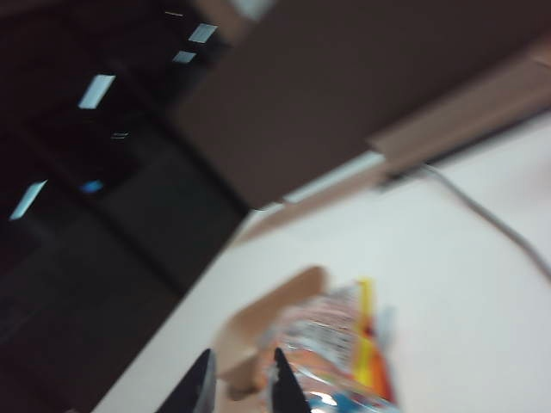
Could you check if pixel (456, 60) is closer to the camera than 0.4 m? Reply YES or NO.
Answer: NO
Depth comparison between pixel (299, 242) and pixel (485, 88): which is farther?
Answer: pixel (299, 242)
what depth is pixel (172, 158) at
I need it in m. Just the number.
Answer: 3.262
Camera-wise, pixel (394, 316) or pixel (62, 66), which is closer?
Answer: pixel (394, 316)
From the viewpoint of this shot, is pixel (501, 379) under 0.16 m away? Reply YES or NO.
Answer: NO
If you stretched a string from pixel (62, 66) straight to pixel (485, 88), how long would it be (m)? Just the number.
Answer: 3.112
how far is it pixel (172, 158) to pixel (501, 379)
I need it in m. Just the number.
Answer: 3.213
